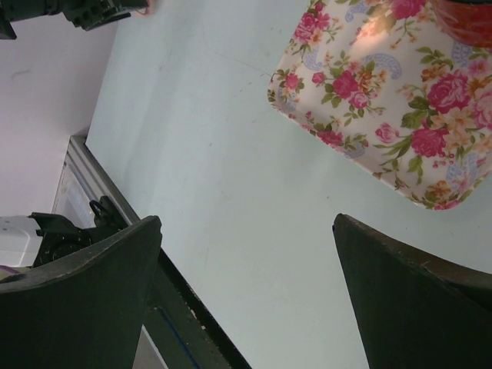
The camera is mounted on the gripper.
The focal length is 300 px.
I'd like the distance from the camera to the glossy red cup. A rough figure will do.
Approximately 0.18 m.
Tool tip moves 0.3 m along its heading. Still short of the rose-printed tray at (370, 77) afterwards?
No.
left or right for the rose-printed tray
Right.
Measure the sideways offset of the glossy red cup from the jaws. A rough figure will do.
Right by 0.13 m.
